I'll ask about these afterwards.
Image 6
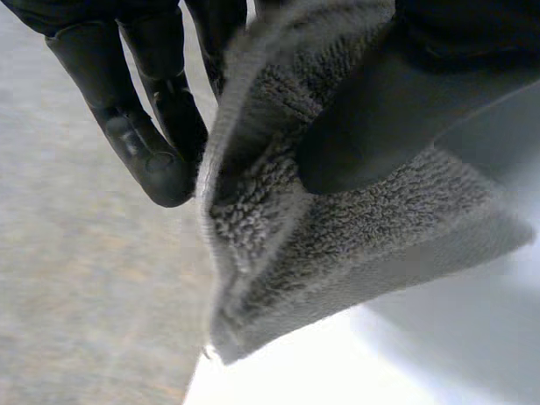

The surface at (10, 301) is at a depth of 473 mm.
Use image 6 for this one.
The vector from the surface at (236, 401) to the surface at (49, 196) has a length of 385 mm.
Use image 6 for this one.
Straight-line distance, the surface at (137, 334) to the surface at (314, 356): 345 mm.
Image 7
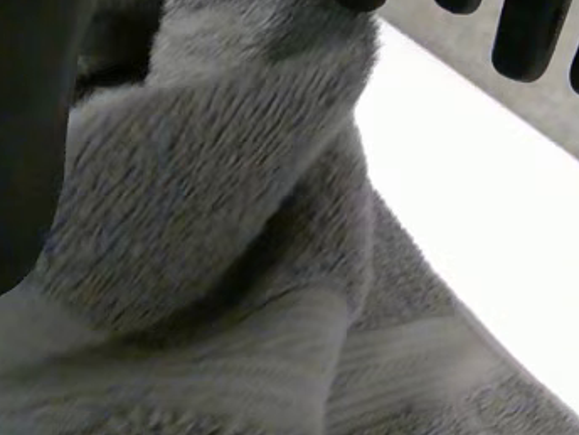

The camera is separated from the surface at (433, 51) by 667 mm.
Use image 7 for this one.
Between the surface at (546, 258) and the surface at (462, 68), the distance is 268 mm.
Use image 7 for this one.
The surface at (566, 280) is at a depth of 448 mm.
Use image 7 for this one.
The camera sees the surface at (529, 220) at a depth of 489 mm.
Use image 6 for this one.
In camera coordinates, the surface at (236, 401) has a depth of 416 mm.
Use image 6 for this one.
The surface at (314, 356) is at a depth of 316 mm.
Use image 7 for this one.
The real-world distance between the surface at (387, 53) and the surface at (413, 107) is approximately 87 mm.
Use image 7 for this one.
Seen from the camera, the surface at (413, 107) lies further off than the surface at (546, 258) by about 88 mm.
